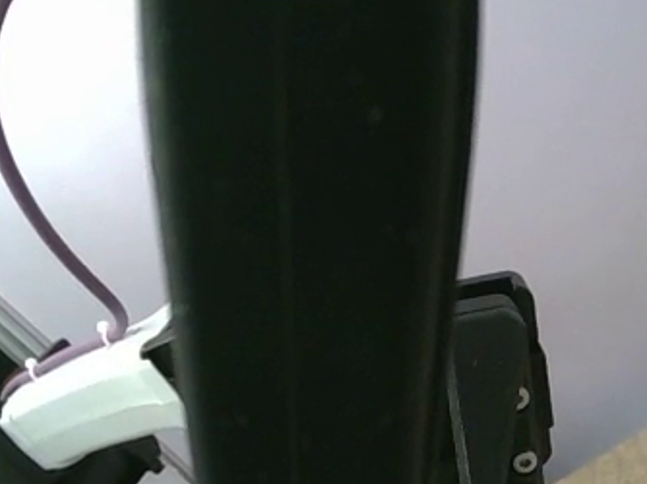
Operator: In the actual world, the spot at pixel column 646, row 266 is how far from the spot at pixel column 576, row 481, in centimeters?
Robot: About 21.7 centimeters
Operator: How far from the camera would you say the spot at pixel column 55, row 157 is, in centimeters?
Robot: About 75.5 centimeters
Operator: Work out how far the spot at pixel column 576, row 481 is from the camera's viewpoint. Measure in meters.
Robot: About 0.718 meters
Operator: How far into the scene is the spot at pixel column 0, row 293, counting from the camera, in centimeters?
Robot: About 82.4 centimeters
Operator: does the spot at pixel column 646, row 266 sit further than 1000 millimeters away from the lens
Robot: No
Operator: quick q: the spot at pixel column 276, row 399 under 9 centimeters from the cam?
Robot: Yes
